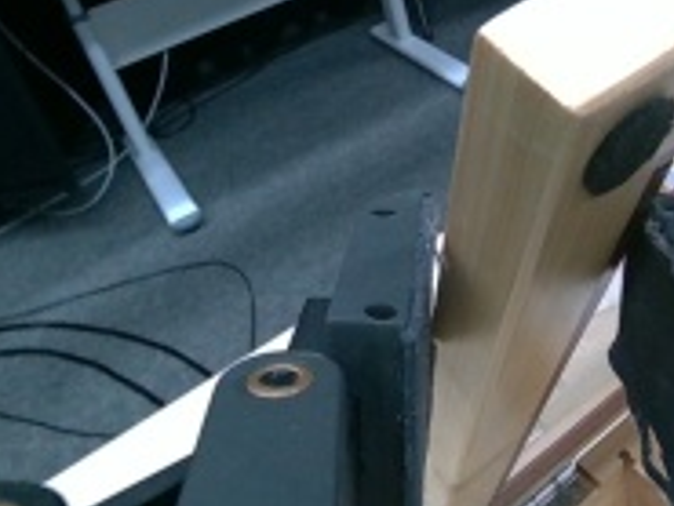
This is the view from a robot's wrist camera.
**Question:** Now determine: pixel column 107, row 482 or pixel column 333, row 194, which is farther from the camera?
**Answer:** Pixel column 333, row 194.

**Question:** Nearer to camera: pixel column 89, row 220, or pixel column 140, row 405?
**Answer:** Pixel column 140, row 405.

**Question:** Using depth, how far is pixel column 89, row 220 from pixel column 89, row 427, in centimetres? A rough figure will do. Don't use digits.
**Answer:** Sixty-five centimetres.

